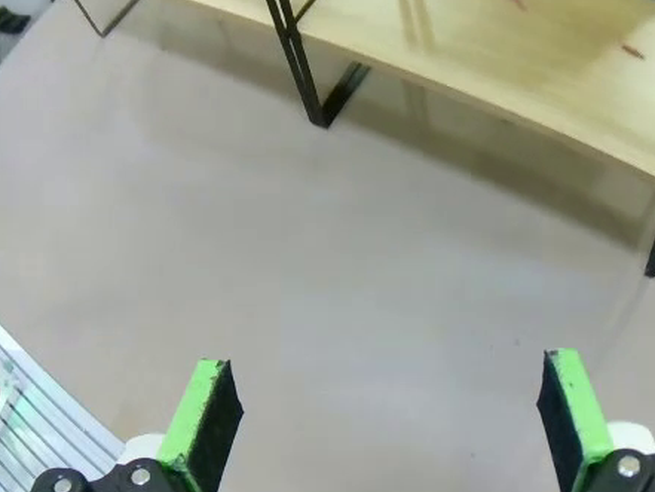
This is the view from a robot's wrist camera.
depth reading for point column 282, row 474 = 19.1 in
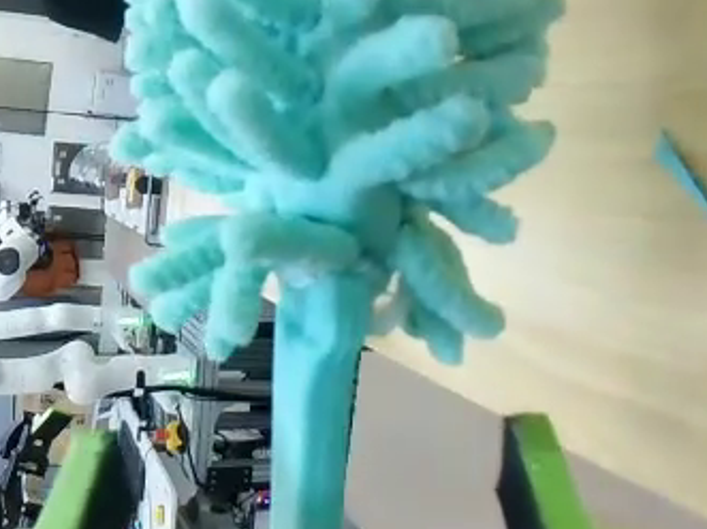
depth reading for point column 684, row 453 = 7.6 in
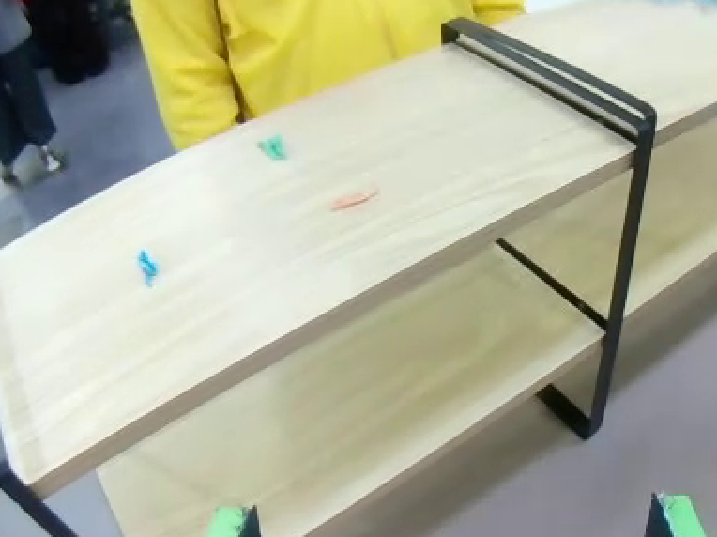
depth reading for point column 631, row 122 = 15.6 in
